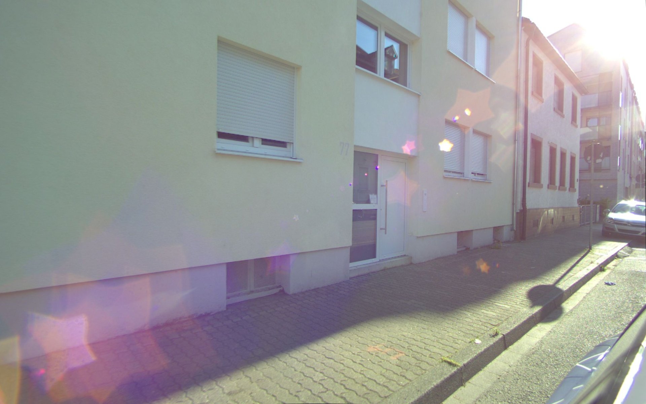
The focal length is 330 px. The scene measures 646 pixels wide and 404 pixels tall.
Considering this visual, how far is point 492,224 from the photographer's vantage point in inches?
381

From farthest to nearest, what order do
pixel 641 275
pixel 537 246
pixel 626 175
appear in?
pixel 626 175 → pixel 537 246 → pixel 641 275

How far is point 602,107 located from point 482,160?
31.7m

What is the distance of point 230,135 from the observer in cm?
429

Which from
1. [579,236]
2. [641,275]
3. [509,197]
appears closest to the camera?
[641,275]

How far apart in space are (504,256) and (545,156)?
7.06 meters

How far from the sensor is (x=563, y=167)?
14.8 m

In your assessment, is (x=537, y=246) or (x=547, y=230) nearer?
(x=537, y=246)

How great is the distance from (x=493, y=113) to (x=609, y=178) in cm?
2920

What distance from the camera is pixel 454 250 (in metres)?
8.11

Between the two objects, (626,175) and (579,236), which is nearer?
(579,236)

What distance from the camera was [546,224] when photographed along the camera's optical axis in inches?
511

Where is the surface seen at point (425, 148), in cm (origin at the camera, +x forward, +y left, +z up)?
(705, -224, 100)

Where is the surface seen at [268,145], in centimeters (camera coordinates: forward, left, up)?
(455, 68, 68)

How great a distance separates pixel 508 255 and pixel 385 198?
386cm

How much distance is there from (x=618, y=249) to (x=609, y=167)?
2695 cm

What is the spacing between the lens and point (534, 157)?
41.0 ft

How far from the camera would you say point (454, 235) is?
8.12 meters

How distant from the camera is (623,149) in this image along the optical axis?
30493mm

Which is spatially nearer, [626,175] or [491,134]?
[491,134]

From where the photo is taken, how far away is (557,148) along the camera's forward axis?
14.2m

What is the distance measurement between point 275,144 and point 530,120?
10.5 m

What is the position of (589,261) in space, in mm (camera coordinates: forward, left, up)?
(7462, -6043, -1368)
